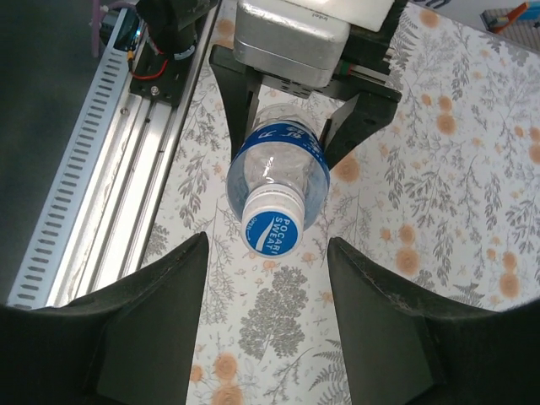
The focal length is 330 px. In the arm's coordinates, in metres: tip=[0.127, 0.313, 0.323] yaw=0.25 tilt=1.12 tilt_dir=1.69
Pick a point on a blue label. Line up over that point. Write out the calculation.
Blue label: at (271, 231)
Going straight down, the gripper lands at: (264, 245)
Offset right in the picture ≈ 0.002 m
Offset up in the picture ≈ 0.006 m
Picture right, in the arm's axes = (cos(yaw), sin(yaw)) = (cos(0.25), sin(0.25)) = (0.969, 0.247)
Picture up, in the arm's axes = (-sin(yaw), cos(yaw)) = (-0.247, 0.969)
Move = offset right * picture right + offset up * picture up = 0.002 * (0.969, 0.247) + 0.006 * (-0.247, 0.969) = (0.000, 0.006) m
New position = tip + move = (0.127, 0.313) + (0.000, 0.006) = (0.127, 0.319) m
Distance to move = sqrt(0.000^2 + 0.006^2) = 0.006 m
Lined up to begin with (within 0.02 m)? 0.006 < 0.02, so yes
